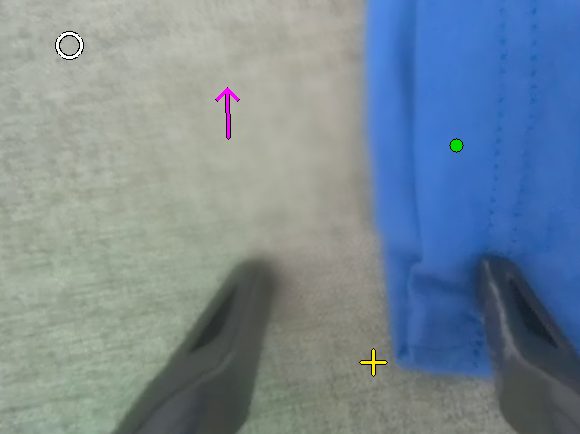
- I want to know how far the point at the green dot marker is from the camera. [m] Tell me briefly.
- 0.093 m, roughly.
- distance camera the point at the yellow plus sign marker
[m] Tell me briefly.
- Depth: 0.096 m.
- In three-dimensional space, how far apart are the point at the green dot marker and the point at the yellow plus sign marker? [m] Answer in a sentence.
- My estimate is 0.041 m.
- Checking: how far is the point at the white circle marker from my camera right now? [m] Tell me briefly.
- Maybe 0.104 m.
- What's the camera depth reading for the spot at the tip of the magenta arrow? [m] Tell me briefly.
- Approximately 0.100 m.
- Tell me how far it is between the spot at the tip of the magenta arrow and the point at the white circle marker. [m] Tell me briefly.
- Just about 0.029 m.
